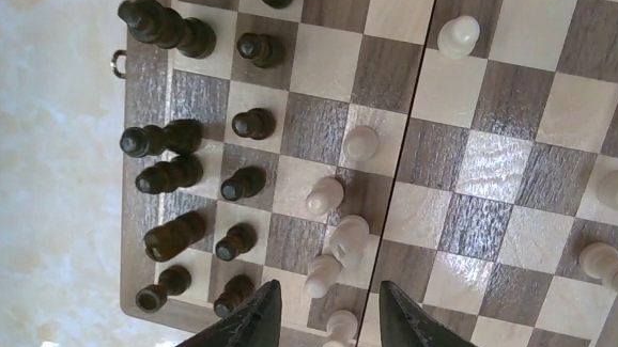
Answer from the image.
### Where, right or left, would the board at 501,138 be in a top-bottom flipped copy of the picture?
right

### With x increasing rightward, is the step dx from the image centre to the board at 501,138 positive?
yes

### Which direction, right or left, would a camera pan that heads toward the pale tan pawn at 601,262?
right

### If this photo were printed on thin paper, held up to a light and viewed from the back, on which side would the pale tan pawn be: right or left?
left

